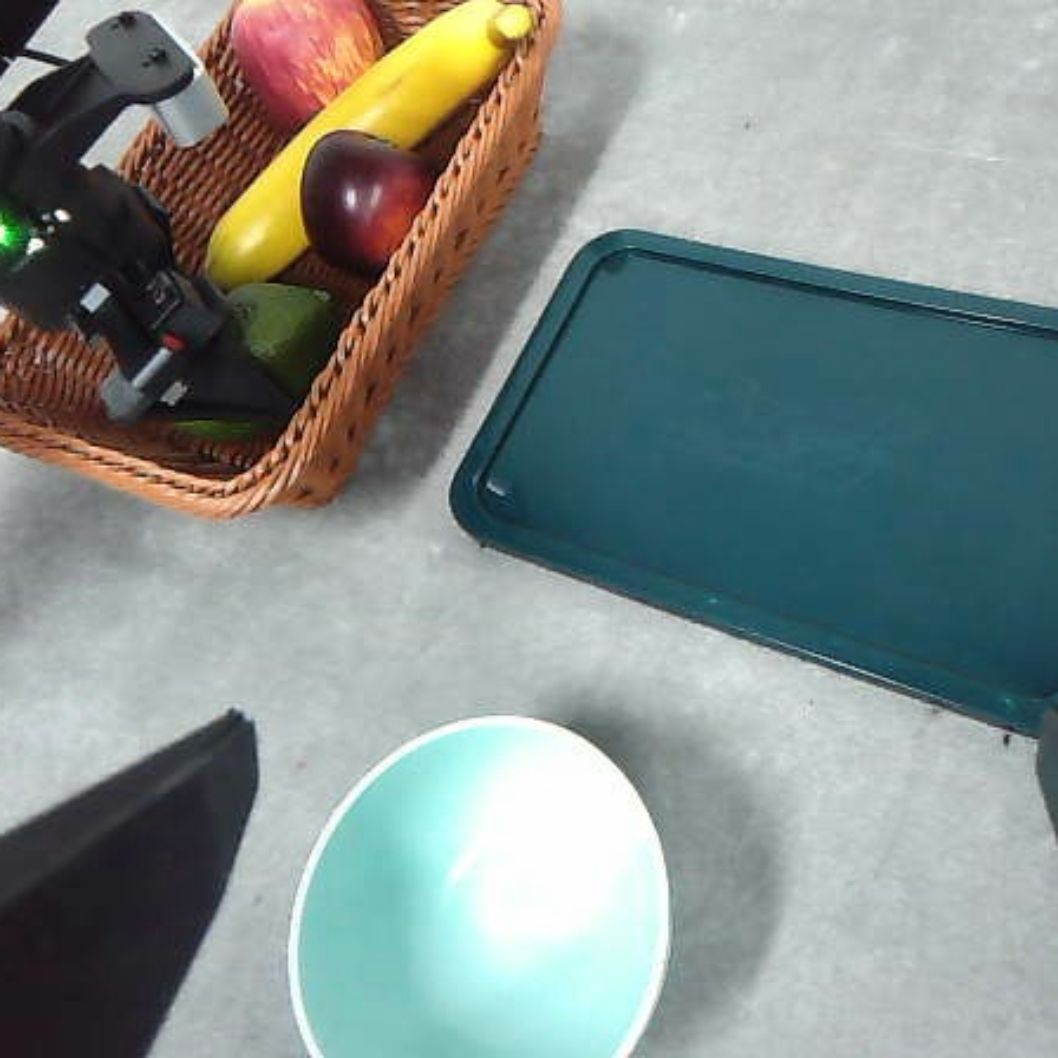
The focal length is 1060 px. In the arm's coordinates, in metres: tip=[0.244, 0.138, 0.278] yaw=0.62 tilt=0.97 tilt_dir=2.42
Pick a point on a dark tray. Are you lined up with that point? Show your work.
Dark tray: pixel (841, 468)
Where the gripper would land if lowered straight down: (901, 1010)
Gap right in the image ≈ 0.002 m
Gap up in the image ≈ 0.187 m
Image right, in the arm's axes = (cos(yaw), sin(yaw)) = (cos(0.62), sin(0.62)) = (0.814, 0.581)
Image up, in the arm's axes = (-sin(yaw), cos(yaw)) = (-0.581, 0.814)
Move = gap right × image right + gap up × image up = 0.002 × (0.814, 0.581) + 0.187 × (-0.581, 0.814) = (-0.107, 0.153) m
Goal = tip + move = (0.244, 0.138) + (-0.107, 0.153) = (0.137, 0.291) m
Length of the move = √((-0.107)² + 0.153²) = 0.187 m
Lined up (within 0.02 m)? 0.187 ≥ 0.02, so no
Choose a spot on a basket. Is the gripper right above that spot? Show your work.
Basket: pixel (381, 327)
Where the gripper would land if lowered straight down: (901, 1010)
Gap right in the image ≈ -0.168 m
Gap up in the image ≈ 0.244 m
Image right, in the arm's axes = (cos(yaw), sin(yaw)) = (cos(0.62), sin(0.62)) = (0.814, 0.581)
Image up, in the arm's axes = (-sin(yaw), cos(yaw)) = (-0.581, 0.814)
Move = gap right × image right + gap up × image up = -0.168 × (0.814, 0.581) + 0.244 × (-0.581, 0.814) = (-0.279, 0.101) m
Goal = tip + move = (0.244, 0.138) + (-0.279, 0.101) = (-0.035, 0.239) m
Length of the move = √((-0.279)² + 0.101²) = 0.297 m
Lined up (within 0.02 m)? 0.297 ≥ 0.02, so no
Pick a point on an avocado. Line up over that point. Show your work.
Avocado: pixel (286, 334)
Where the gripper would land if lowered straight down: (901, 1010)
Gap right in the image ≈ -0.215 m
Gap up in the image ≈ 0.253 m
Image right, in the arm's axes = (cos(yaw), sin(yaw)) = (cos(0.62), sin(0.62)) = (0.814, 0.581)
Image up, in the arm's axes = (-sin(yaw), cos(yaw)) = (-0.581, 0.814)
Move = gap right × image right + gap up × image up = -0.215 × (0.814, 0.581) + 0.253 × (-0.581, 0.814) = (-0.322, 0.081) m
Goal = tip + move = (0.244, 0.138) + (-0.322, 0.081) = (-0.078, 0.219) m
Length of the move = √((-0.322)² + 0.081²) = 0.332 m
Already lined up (within 0.02 m)? 0.332 ≥ 0.02, so no
